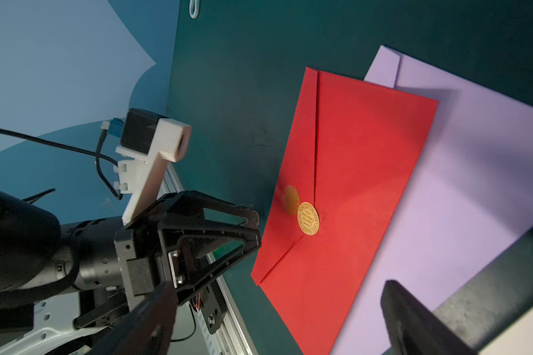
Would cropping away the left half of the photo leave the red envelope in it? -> Yes
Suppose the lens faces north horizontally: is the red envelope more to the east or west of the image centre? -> East
